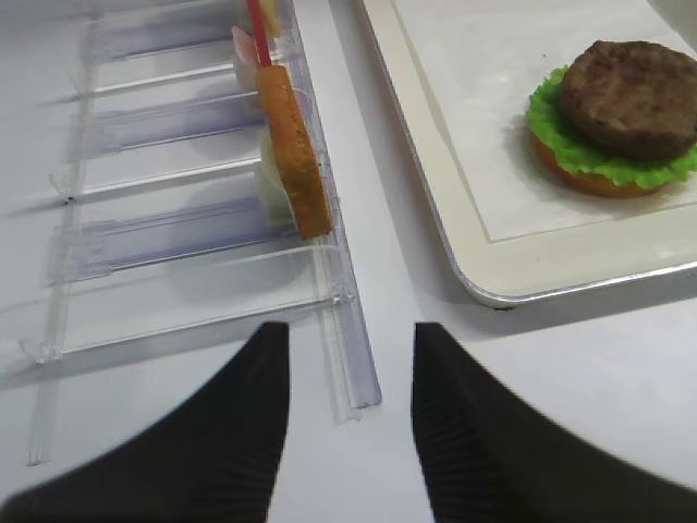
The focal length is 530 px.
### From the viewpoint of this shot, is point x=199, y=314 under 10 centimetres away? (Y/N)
N

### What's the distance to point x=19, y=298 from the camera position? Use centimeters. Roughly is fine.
It's roughly 33 centimetres from the lens.

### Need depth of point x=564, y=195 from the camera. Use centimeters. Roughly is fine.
About 34 centimetres.

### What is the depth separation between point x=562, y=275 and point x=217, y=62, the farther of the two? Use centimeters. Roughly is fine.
Point x=217, y=62 sits 13 centimetres further back.

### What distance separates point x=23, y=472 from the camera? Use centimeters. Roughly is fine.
Looks like 27 centimetres.

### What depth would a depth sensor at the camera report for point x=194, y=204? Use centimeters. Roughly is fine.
It's 36 centimetres away.

